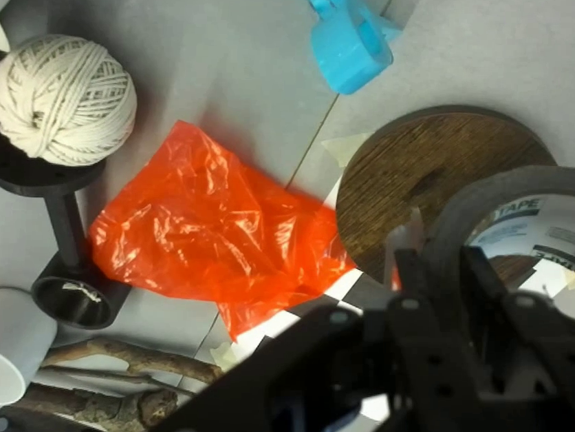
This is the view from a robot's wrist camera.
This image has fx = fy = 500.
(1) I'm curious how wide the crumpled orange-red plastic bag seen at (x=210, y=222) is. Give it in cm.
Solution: Best guess: 18.0 cm.
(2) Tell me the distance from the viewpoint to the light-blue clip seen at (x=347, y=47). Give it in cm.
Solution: That's 21.5 cm.
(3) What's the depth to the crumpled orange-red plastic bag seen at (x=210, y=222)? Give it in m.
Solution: That's 0.389 m.
